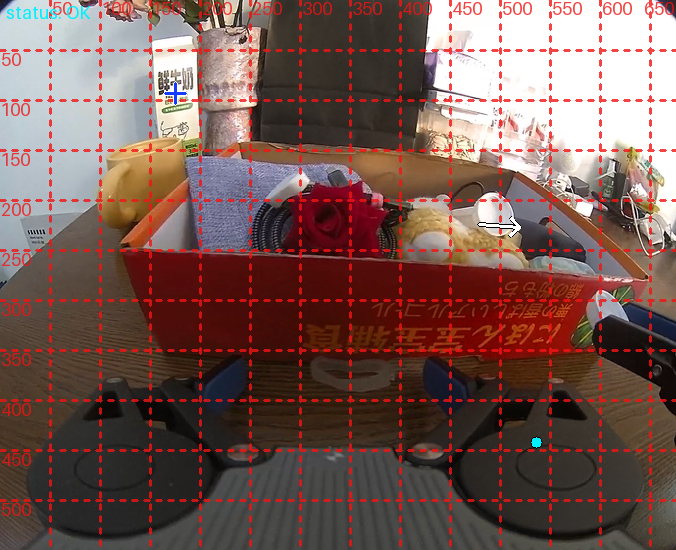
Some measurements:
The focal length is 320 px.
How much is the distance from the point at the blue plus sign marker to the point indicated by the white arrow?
The distance is about 0.491 m.
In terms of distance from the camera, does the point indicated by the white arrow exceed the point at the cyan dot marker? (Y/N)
Y
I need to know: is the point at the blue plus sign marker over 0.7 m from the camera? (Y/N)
N
